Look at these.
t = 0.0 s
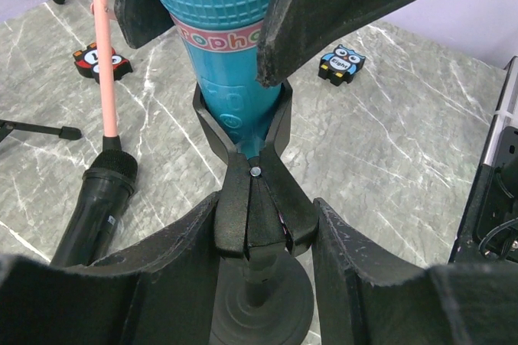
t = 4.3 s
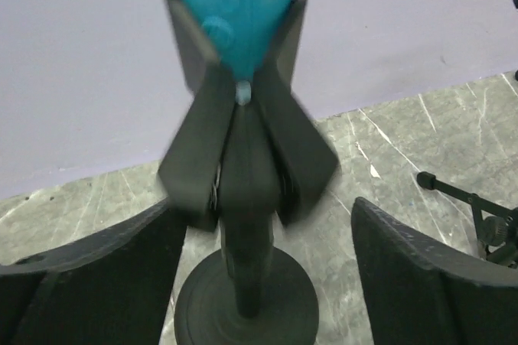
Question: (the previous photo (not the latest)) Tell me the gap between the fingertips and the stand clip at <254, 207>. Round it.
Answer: I estimate 1 in.

